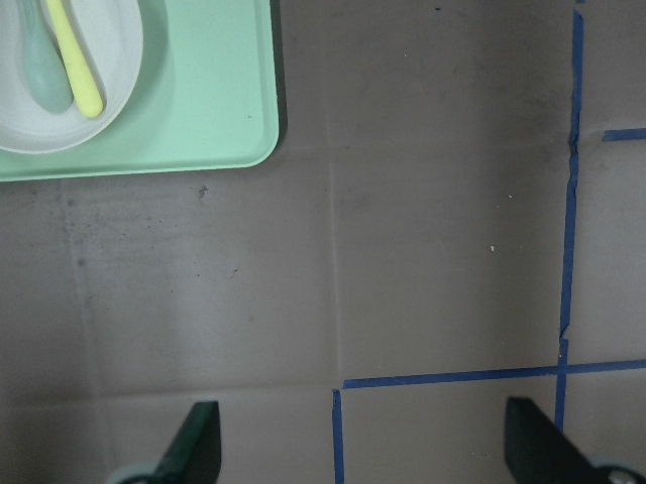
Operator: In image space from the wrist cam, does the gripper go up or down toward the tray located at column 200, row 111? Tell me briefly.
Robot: Needs to go up.
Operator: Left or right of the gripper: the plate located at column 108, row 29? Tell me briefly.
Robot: From what I can see, left.
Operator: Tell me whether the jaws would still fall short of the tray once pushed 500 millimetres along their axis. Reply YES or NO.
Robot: NO.
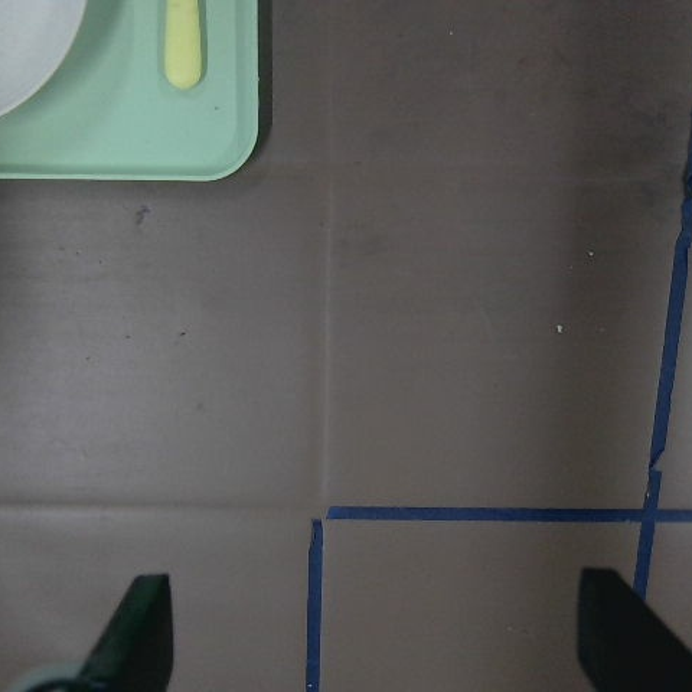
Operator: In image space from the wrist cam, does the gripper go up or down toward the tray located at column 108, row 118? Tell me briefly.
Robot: Needs to go up.
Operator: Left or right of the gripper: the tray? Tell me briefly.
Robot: From what I can see, left.
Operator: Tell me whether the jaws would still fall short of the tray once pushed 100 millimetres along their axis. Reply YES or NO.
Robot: YES.
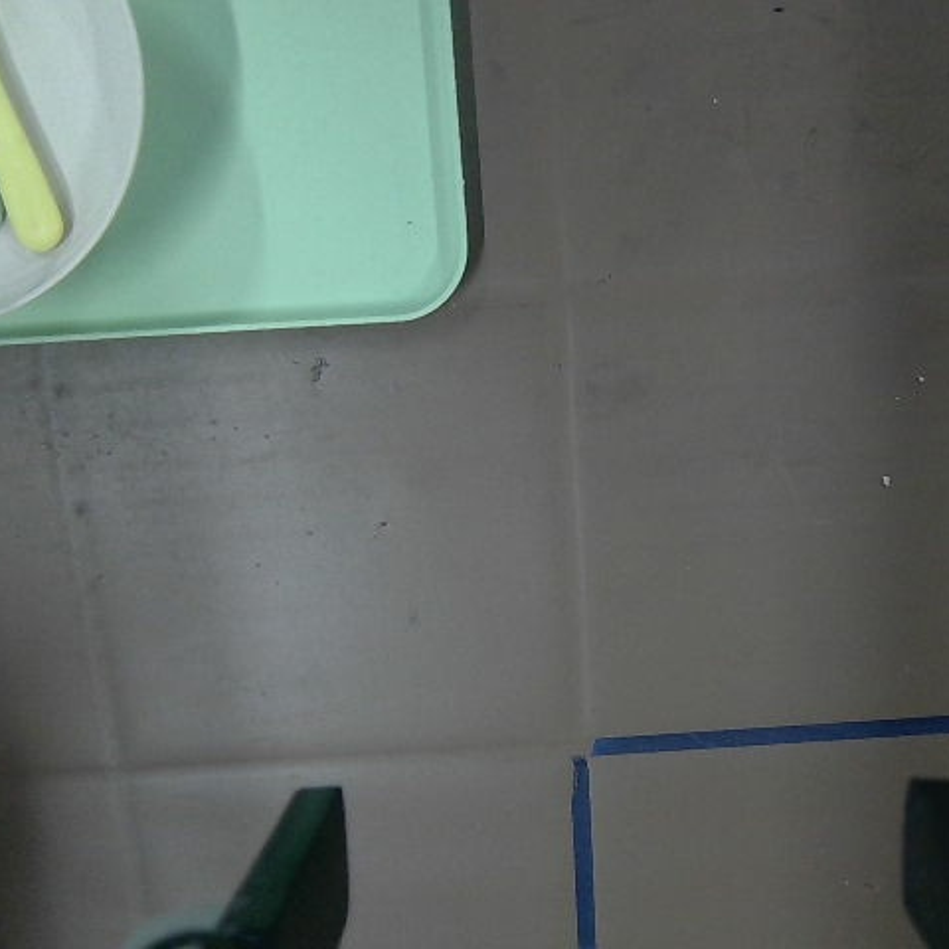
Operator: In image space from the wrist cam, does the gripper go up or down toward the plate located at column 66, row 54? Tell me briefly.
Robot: Needs to go up.
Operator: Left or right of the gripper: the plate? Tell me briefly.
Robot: From what I can see, left.
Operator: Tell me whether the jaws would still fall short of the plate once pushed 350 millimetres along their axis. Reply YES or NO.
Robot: NO.
